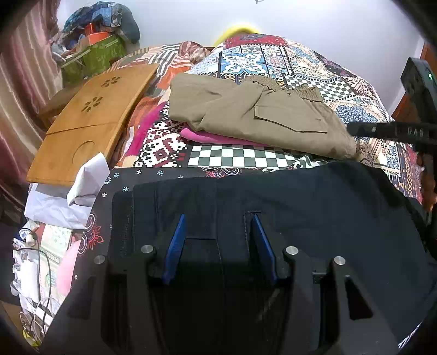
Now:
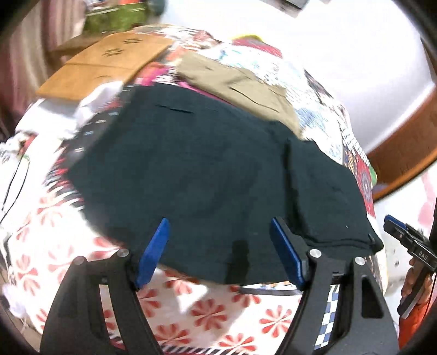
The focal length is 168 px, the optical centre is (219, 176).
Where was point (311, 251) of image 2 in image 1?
on the gripper
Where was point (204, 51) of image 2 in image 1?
[198, 65]
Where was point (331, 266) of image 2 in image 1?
on the gripper
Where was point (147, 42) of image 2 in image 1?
[127, 77]
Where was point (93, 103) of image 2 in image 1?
[80, 196]
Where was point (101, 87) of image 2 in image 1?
[81, 172]
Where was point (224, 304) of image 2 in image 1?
out of view
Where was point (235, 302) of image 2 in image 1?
out of view
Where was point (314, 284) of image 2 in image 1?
on the gripper
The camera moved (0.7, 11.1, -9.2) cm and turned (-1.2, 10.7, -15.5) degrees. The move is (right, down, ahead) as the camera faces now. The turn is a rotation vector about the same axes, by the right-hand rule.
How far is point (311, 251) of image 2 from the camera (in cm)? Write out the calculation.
Same point in image 1: it moves with the camera, so can't triangulate
Estimated depth ≈ 6.9 cm
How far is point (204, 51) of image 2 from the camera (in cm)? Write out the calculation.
Same point in image 1: (198, 65)
Lens distortion: too large to triangulate
Estimated depth ≈ 51.5 cm
